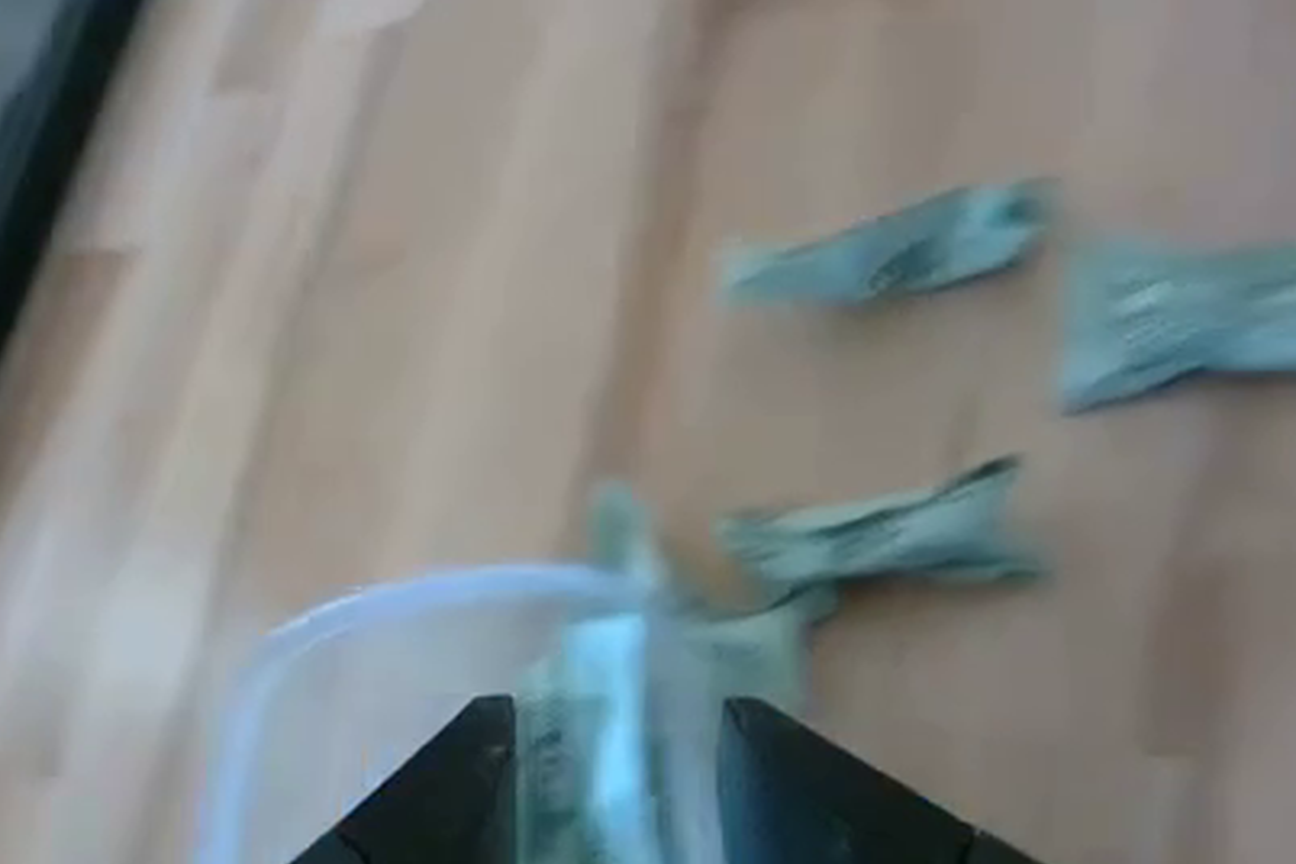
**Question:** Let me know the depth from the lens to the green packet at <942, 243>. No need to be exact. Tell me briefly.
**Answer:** Roughly 0.19 meters from the viewpoint.

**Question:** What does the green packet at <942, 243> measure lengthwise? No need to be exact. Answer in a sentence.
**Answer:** I'd put the green packet at <942, 243> at 0.06 meters.

